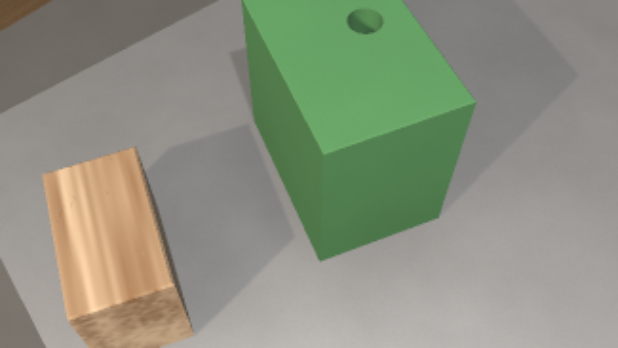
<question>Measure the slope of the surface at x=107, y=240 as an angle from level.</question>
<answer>about 0 deg</answer>
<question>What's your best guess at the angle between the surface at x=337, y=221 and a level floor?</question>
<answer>about 90 deg</answer>
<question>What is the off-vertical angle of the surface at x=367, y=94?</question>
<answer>about 90 deg</answer>
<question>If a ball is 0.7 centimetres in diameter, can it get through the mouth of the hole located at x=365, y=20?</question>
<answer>yes</answer>
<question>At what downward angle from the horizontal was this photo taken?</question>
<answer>about 58 deg</answer>
